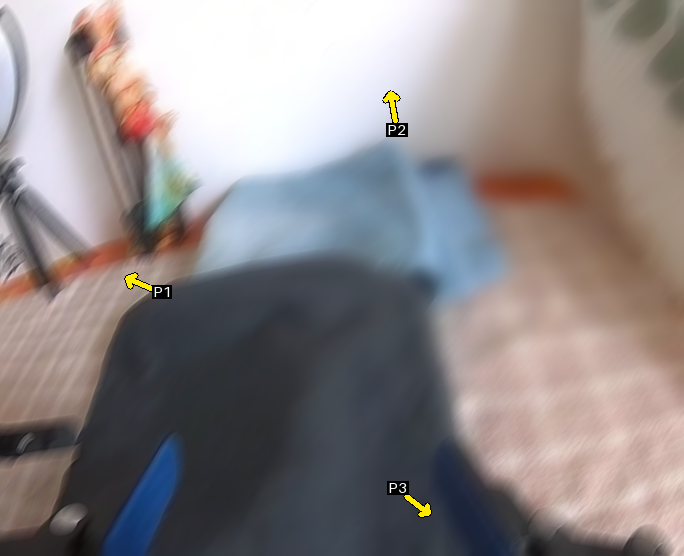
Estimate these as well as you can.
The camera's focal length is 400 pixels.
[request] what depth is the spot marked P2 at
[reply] 41.6 cm
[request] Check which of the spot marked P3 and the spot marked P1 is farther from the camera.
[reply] the spot marked P1
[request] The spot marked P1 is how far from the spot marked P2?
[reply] 36.9 cm
